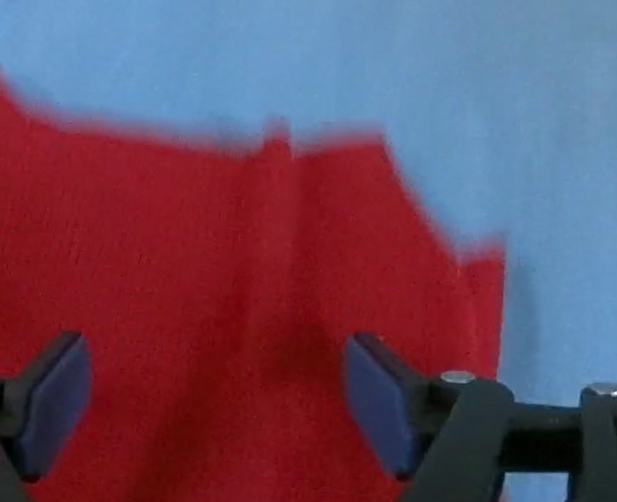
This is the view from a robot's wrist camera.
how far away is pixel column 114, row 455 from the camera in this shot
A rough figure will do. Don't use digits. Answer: seventeen centimetres
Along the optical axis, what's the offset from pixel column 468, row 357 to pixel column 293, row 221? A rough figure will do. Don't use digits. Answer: three centimetres
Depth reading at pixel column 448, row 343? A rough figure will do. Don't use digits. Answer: twenty centimetres
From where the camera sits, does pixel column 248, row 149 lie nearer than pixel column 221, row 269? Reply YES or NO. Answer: NO
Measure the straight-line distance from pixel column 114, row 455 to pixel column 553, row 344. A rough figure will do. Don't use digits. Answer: thirteen centimetres
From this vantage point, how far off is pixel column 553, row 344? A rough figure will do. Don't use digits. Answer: twenty centimetres
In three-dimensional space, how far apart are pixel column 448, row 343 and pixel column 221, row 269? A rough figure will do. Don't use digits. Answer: seven centimetres
